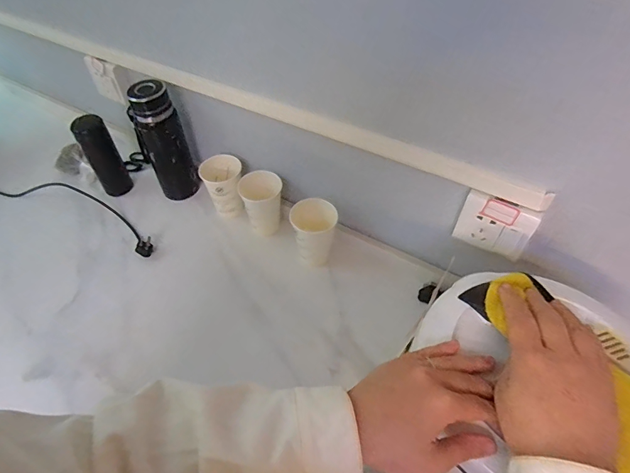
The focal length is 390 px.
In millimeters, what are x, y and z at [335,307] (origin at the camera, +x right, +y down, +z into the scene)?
(34, 123, 684)

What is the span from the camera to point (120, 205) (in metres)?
0.87

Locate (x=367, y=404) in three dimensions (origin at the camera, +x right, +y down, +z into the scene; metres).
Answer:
(0.043, 0.138, 0.327)

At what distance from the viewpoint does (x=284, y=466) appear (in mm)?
304

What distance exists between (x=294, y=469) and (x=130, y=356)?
0.42 m

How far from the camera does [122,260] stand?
2.434ft

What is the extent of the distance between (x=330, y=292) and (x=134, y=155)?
0.63 meters

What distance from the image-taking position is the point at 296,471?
307mm

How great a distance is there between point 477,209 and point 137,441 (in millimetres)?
469

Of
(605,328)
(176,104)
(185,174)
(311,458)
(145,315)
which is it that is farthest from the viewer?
(185,174)

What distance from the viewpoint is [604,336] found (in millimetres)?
403

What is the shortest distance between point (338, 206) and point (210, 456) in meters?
0.50

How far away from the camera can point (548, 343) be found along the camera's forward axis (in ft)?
1.10

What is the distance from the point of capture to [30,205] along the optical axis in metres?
0.85

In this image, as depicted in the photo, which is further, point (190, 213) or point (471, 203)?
point (190, 213)

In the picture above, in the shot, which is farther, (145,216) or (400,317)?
(145,216)

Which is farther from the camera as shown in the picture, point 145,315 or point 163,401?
point 145,315

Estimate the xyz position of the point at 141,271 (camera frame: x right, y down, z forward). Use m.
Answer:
(-0.332, 0.066, 0.730)

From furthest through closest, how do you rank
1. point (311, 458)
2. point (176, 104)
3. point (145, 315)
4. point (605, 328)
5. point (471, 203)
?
point (176, 104) > point (145, 315) > point (471, 203) > point (605, 328) > point (311, 458)

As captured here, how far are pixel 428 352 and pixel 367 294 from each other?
11.97 inches

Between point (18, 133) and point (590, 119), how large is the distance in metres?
1.51

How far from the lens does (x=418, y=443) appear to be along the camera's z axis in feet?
1.03

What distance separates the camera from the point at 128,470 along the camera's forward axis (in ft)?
0.93
